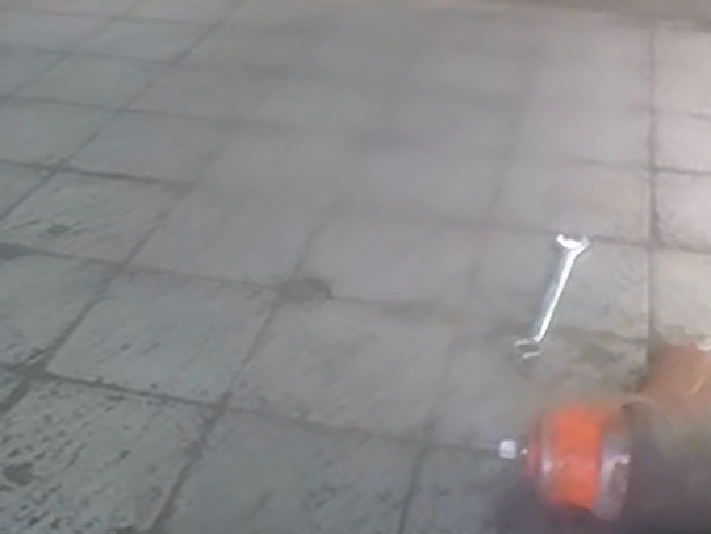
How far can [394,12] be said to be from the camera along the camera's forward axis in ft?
4.826

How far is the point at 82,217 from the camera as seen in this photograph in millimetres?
961

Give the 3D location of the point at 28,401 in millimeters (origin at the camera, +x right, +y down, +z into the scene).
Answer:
(-247, 101, 719)

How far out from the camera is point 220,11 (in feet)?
4.901

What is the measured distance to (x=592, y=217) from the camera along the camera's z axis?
93.7 cm

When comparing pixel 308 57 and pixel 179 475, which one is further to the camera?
pixel 308 57

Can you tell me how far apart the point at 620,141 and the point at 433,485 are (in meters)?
0.572

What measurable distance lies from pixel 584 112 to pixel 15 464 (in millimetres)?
775

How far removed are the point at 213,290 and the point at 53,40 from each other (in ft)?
2.280

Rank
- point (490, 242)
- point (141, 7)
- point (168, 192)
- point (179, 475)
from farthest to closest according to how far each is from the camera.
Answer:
1. point (141, 7)
2. point (168, 192)
3. point (490, 242)
4. point (179, 475)

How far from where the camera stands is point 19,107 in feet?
3.902

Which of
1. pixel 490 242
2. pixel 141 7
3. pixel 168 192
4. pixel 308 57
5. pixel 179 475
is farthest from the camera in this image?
pixel 141 7

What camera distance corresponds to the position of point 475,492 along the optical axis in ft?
2.105

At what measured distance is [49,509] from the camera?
627 mm

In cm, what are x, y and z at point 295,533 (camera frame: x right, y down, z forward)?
(-3.9, 17.0, 61.2)

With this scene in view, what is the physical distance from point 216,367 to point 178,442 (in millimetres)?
84

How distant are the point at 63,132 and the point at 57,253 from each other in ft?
0.871

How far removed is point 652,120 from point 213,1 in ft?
2.427

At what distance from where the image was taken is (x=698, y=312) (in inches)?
31.70

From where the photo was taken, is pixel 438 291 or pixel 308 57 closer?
pixel 438 291

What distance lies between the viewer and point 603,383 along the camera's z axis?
0.740 m

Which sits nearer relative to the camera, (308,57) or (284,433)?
(284,433)

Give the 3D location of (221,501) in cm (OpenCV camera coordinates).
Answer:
(-8.9, 15.6, 63.5)
